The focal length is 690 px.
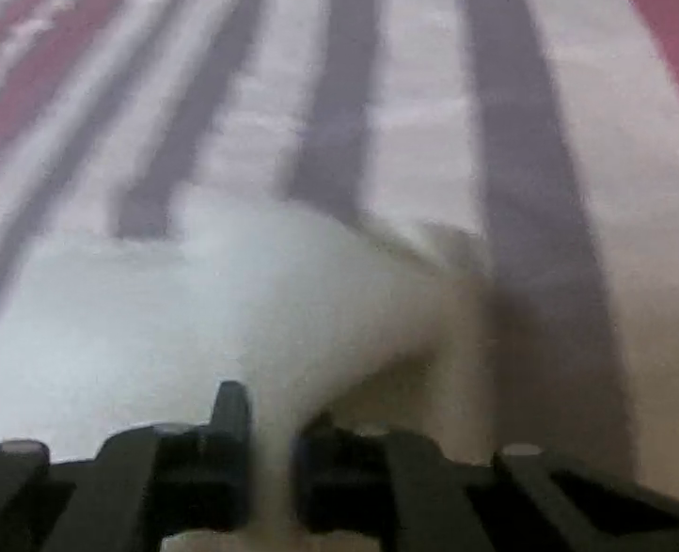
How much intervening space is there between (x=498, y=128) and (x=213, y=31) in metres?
0.31

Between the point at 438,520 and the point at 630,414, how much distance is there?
6.44 inches

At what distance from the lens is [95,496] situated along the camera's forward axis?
75 mm

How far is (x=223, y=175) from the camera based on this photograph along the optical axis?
0.39 meters

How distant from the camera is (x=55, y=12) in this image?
81.8 cm

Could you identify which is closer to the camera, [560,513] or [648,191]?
[560,513]

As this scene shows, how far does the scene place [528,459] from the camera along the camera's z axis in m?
0.09

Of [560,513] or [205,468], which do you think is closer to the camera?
[560,513]

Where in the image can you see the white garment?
(252, 308)

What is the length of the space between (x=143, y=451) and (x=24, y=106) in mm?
599

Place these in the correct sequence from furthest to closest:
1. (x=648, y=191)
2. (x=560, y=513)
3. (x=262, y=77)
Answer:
(x=262, y=77) > (x=648, y=191) > (x=560, y=513)

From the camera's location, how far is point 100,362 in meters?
0.23

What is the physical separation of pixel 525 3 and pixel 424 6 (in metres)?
0.07

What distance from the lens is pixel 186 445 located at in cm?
9.9

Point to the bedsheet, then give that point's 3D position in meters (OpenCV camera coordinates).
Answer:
(515, 120), at (0.091, -0.078, 0.344)

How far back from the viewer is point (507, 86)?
0.37 meters

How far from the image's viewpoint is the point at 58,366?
23.4 cm

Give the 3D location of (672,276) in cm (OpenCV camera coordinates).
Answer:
(12.7, 0.1, 24.6)

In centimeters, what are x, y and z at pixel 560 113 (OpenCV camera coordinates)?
(11.3, -8.1, 33.7)
